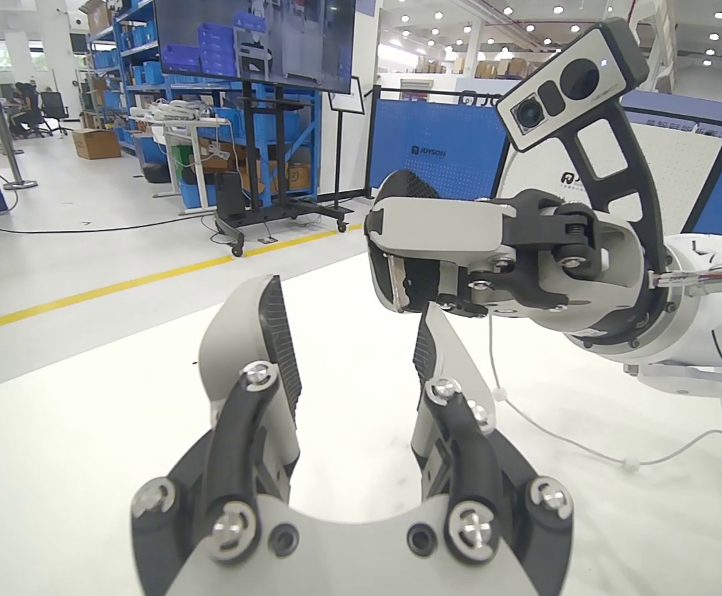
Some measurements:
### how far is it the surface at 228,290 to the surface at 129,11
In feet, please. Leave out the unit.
13.6

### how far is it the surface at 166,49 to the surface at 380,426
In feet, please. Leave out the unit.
7.2

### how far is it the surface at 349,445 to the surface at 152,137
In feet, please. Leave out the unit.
16.1

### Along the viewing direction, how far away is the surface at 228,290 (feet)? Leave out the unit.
6.1

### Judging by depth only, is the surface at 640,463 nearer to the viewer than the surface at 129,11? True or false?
True

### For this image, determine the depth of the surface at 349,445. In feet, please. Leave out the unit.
0.9

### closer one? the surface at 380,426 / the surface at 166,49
surface at 380,426

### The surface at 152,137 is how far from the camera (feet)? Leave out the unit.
12.9

